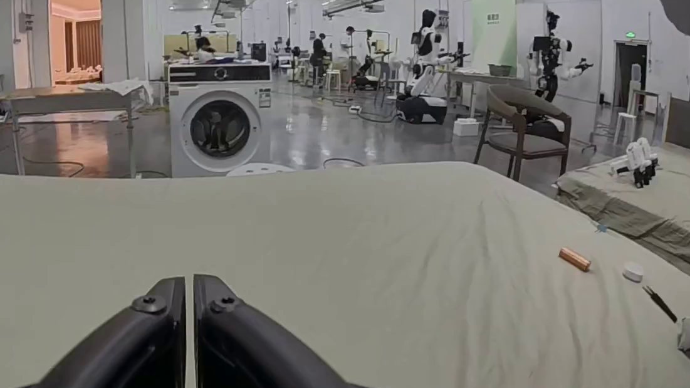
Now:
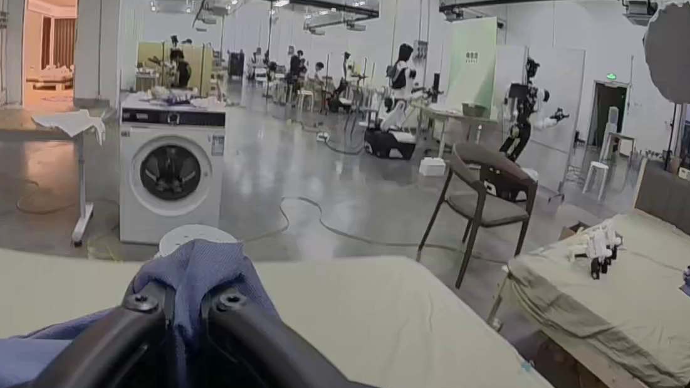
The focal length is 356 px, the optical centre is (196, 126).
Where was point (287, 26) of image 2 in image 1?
[306, 12]
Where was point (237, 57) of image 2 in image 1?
[259, 48]
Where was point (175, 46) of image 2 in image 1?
[200, 35]
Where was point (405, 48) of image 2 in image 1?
[427, 14]
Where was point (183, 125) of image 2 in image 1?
[230, 80]
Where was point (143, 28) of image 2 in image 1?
[165, 24]
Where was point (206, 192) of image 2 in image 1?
[256, 146]
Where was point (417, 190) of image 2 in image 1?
[453, 149]
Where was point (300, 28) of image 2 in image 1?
[319, 14]
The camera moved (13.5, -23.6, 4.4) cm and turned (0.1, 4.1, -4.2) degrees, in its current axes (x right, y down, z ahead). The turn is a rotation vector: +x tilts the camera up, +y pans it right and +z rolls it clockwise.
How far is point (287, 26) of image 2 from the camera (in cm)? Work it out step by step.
Match in image 1: (306, 12)
Lens distortion: too large to triangulate
Depth by eye ≈ 775.2 cm
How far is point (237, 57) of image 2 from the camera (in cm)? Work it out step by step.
Match in image 1: (259, 48)
Lens distortion: small
With the camera's turn undone = (259, 48) rotated by (-0.1, -4.1, 4.2) degrees = (238, 53)
Parallax in y = 53 − 57 = -4 px, too small to triangulate
Depth by eye ≈ 791.9 cm
